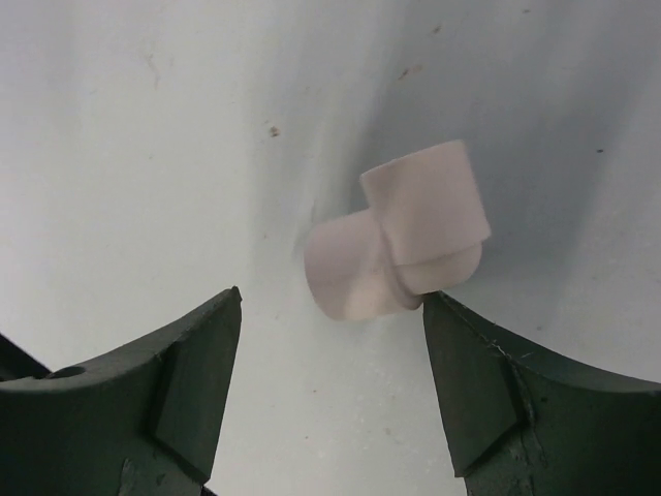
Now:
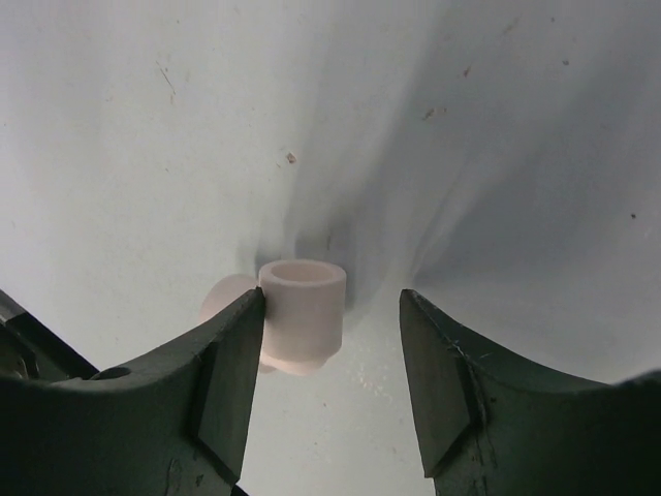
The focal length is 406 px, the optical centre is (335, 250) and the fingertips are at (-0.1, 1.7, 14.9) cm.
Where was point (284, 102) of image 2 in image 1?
[266, 77]
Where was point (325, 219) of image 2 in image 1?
[311, 191]
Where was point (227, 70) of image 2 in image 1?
[211, 51]
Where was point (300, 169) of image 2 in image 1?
[284, 142]
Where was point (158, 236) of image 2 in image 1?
[141, 227]
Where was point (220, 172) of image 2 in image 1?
[204, 153]
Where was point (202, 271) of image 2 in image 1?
[188, 261]
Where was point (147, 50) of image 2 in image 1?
[131, 38]
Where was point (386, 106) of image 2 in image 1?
[366, 72]
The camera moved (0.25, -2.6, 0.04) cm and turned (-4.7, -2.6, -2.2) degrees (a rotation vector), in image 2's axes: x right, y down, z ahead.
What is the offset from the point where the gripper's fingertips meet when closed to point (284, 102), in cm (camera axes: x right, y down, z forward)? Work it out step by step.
In image 1: (266, 77)
Lens distortion: small
Corrected for the turn = (266, 77) rotated by (4.7, 2.6, 2.2) degrees = (290, 35)
Shift in y = 35 - 102 = -67 px
Pixels from centre = 35 - 250 = -215 px
Depth = (focal length · move down - pixels from centre · move ahead) / shift = (406 · (-2.6) - (-215) · 0.04) / (-67) = (-1055.6 - (-8.6)) / (-67) = -1047 / (-67) = 15.6 cm
Right of the camera = (x - centre x) · depth / focal length = (284 - 335) · 15.6 / 406 = -2.0 cm
Down from the camera = (y - centre y) · depth / focal length = (102 - 250) · 15.6 / 406 = -5.7 cm
Offset = (right, down, depth) - fingertips = (-2.0, -5.7, 15.6) - (-0.1, 1.7, 14.9) = (-1.9, -7.4, 0.7) cm
Would closing now pinch that exact spot? no
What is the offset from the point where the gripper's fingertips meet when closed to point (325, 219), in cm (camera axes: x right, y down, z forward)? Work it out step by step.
In image 1: (311, 191)
Lens distortion: small
Corrected for the turn = (311, 191) rotated by (4.7, 2.6, 2.2) degrees = (332, 156)
Shift in y = 156 - 219 = -63 px
Pixels from centre = 156 - 250 = -94 px
Depth = (focal length · move down - pixels from centre · move ahead) / shift = (406 · (-2.6) - (-94) · 0.04) / (-63) = (-1055.6 - (-3.76)) / (-63) = -1051.84 / (-63) = 16.7 cm
Right of the camera = (x - centre x) · depth / focal length = (325 - 335) · 16.7 / 406 = -0.4 cm
Down from the camera = (y - centre y) · depth / focal length = (219 - 250) · 16.7 / 406 = -1.3 cm
Offset = (right, down, depth) - fingertips = (-0.4, -1.3, 16.7) - (-0.1, 1.7, 14.9) = (-0.3, -3.0, 1.8) cm
Would closing now pinch that exact spot? no
